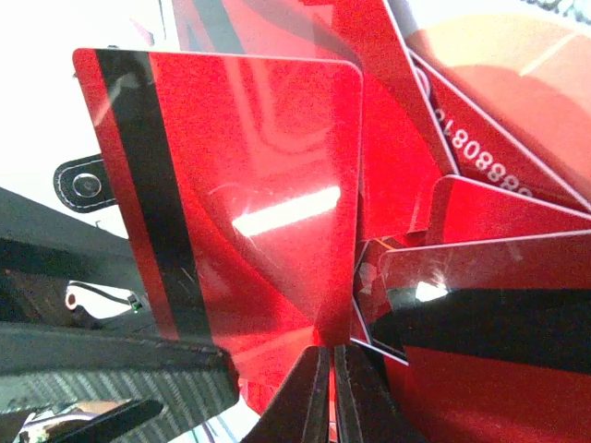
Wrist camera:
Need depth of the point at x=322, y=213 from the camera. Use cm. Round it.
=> I'd estimate 7 centimeters.
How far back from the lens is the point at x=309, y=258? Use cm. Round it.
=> Maybe 8 centimeters.
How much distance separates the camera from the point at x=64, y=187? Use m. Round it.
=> Approximately 0.17 meters.
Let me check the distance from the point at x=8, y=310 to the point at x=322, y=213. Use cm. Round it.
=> The distance is about 10 centimeters.
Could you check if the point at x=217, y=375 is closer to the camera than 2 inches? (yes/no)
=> No
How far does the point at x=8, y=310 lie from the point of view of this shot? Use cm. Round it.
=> I'd estimate 11 centimeters.
